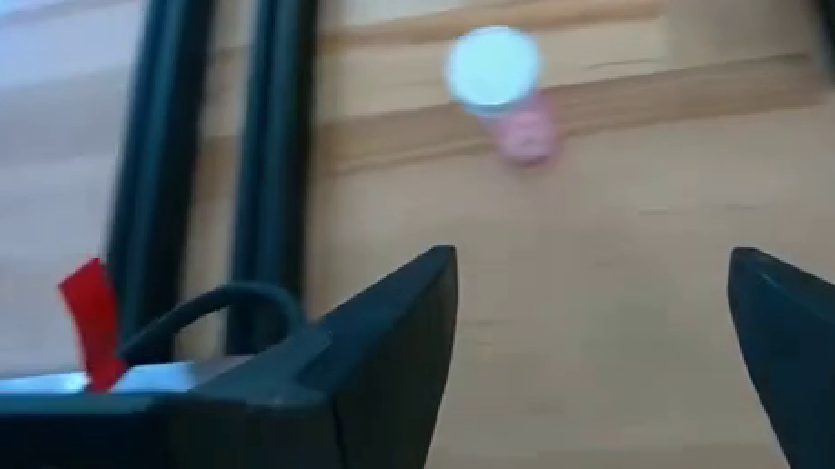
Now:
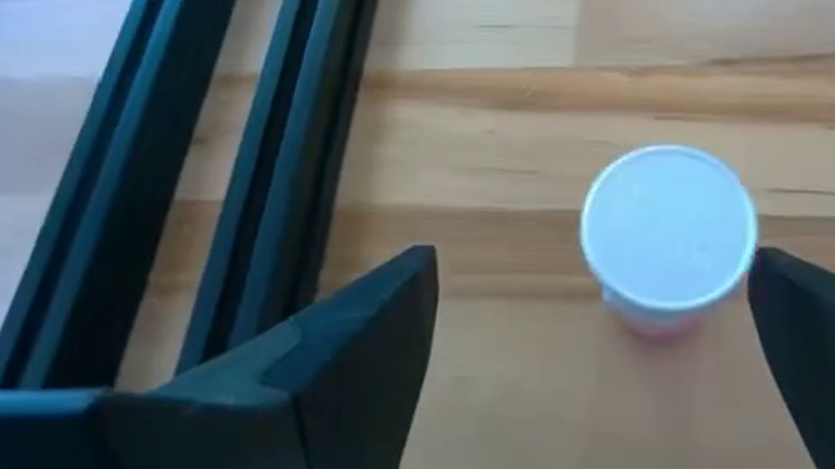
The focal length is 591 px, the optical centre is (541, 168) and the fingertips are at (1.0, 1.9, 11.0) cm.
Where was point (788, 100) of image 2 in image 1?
[604, 8]
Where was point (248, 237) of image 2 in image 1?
[262, 154]
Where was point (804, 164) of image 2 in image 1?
[616, 46]
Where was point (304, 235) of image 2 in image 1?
[299, 144]
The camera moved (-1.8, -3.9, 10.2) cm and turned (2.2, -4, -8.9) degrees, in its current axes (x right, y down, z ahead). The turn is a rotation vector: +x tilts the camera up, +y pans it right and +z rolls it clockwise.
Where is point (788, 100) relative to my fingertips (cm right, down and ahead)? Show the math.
In image 1: (604, 8)
Lens distortion: small
With the camera's turn undone = (604, 8) rotated by (-2.2, 4, 8.9) degrees = (668, 45)
Shift in x = 668 - 788 = -120 px
Pixels from centre = 668 - 541 = 127 px
Depth = (focal length * move right - pixels from centre * move ahead) / shift = (591 * (-1.8) - 127 * 10.2) / (-120) = (-1063.8 - 1295.4) / (-120) = -2359.2 / (-120) = 19.7 cm
Right of the camera = (x - centre x) * depth / focal length = (788 - 541) * 19.7 / 591 = 8.2 cm
Down from the camera = (y - centre y) * depth / focal length = (100 - 168) * 19.7 / 591 = -2.3 cm
Offset = (right, down, depth) - fingertips = (8.2, -2.3, 19.7) - (1.0, 1.9, 11.0) = (7.2, -4.2, 8.7) cm
Would closing now pinch that exact spot? no
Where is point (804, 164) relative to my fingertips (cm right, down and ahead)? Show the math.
In image 1: (616, 46)
Lens distortion: small
With the camera's turn undone = (616, 46) rotated by (-2.2, 4, 8.9) degrees = (674, 84)
Shift in x = 674 - 804 = -130 px
Pixels from centre = 674 - 541 = 133 px
Depth = (focal length * move right - pixels from centre * move ahead) / shift = (591 * (-1.8) - 133 * 10.2) / (-130) = (-1063.8 - 1356.6) / (-130) = -2420.4 / (-130) = 18.6 cm
Right of the camera = (x - centre x) * depth / focal length = (804 - 541) * 18.6 / 591 = 8.3 cm
Down from the camera = (y - centre y) * depth / focal length = (164 - 168) * 18.6 / 591 = -0.1 cm
Offset = (right, down, depth) - fingertips = (8.3, -0.1, 18.6) - (1.0, 1.9, 11.0) = (7.3, -2.0, 7.6) cm
Would closing now pinch that exact spot? no
